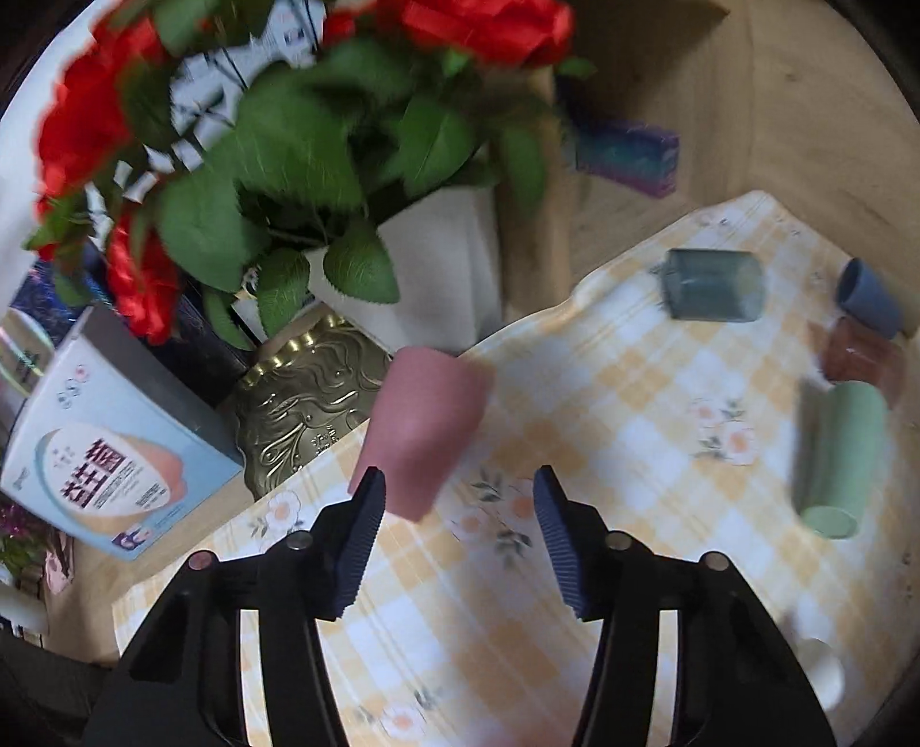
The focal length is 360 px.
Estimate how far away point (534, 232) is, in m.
0.258
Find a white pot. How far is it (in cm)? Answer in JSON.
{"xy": [442, 242], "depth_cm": 20.5}
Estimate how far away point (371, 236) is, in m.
0.146
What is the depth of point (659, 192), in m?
0.458
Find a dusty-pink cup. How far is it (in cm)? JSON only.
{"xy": [429, 405], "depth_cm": 22.2}
